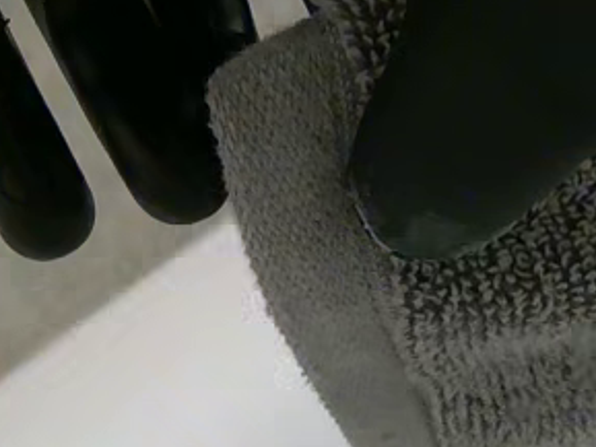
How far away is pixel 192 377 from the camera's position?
20.68 inches

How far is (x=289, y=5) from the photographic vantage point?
2.228 feet

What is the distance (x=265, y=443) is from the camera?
43.2 centimetres

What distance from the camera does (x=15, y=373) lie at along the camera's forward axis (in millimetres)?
686

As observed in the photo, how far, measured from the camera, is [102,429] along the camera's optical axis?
53.4 cm

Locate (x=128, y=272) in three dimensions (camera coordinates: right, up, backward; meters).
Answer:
(-0.148, -0.043, -0.704)

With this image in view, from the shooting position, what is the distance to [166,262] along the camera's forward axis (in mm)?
709

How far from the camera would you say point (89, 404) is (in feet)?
1.879

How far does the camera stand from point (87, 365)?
2.052 ft

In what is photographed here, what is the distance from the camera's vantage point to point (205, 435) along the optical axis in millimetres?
467
